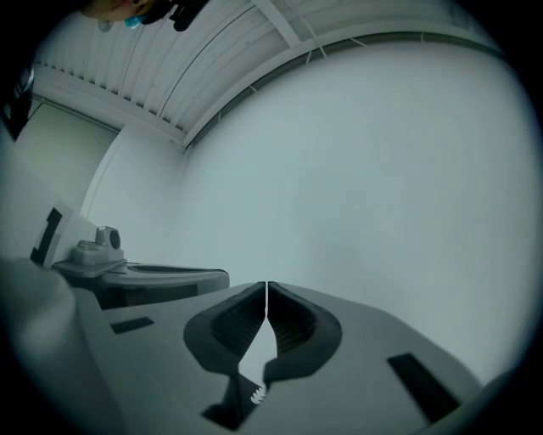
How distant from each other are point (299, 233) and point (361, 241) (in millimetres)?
165

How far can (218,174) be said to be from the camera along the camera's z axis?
798 millimetres

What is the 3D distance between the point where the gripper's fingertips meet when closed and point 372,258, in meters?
0.274

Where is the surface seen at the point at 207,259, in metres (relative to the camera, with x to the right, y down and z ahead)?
(-0.323, 0.214, 0.591)

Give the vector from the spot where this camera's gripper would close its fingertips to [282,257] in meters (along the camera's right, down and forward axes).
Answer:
(0.039, 0.068, 0.265)

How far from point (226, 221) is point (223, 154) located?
1.899 ft

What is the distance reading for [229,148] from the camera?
840 mm

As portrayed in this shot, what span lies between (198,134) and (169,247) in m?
1.670

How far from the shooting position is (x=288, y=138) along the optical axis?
1.714 feet

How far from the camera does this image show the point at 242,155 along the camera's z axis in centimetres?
69.9

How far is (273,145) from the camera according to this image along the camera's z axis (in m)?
0.560

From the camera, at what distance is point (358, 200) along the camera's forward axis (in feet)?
0.971

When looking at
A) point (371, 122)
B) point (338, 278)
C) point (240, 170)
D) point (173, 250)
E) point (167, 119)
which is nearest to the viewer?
point (338, 278)

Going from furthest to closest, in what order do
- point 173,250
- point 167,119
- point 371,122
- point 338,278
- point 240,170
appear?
point 167,119 → point 173,250 → point 240,170 → point 371,122 → point 338,278

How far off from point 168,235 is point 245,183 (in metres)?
1.164

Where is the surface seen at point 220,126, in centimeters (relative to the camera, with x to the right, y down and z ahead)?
(-58.6, -103.9, 122.8)

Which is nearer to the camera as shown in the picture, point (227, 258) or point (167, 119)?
point (227, 258)

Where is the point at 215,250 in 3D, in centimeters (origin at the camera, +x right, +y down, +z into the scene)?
(-26.4, 15.7, 57.1)

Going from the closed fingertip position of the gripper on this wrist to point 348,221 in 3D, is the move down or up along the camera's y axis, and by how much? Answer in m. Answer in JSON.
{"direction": "up", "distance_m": 0.042}

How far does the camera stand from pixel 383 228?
0.244 metres

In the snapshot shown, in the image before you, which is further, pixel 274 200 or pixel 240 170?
pixel 240 170

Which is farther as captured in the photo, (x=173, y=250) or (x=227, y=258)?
(x=173, y=250)

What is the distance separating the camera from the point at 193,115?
1.406m

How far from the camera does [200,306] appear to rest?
0.059 meters

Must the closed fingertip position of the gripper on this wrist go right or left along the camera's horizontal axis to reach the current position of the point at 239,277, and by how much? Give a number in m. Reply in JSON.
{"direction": "left", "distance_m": 0.110}

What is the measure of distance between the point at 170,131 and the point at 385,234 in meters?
2.635

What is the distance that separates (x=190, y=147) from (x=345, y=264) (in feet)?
7.941
